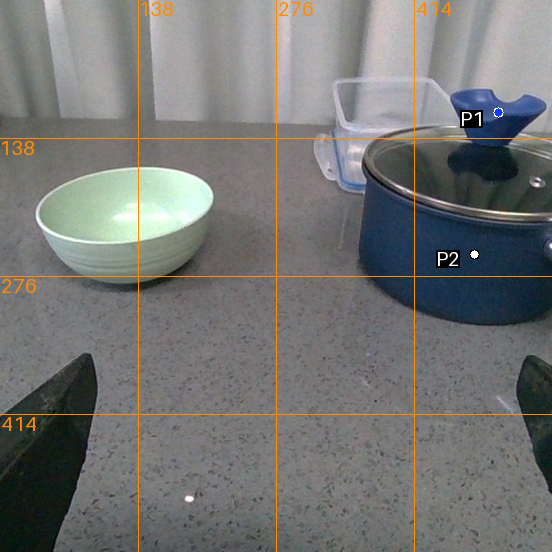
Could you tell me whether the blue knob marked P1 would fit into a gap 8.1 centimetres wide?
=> Yes
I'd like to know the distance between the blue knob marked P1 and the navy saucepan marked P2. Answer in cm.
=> 9.8
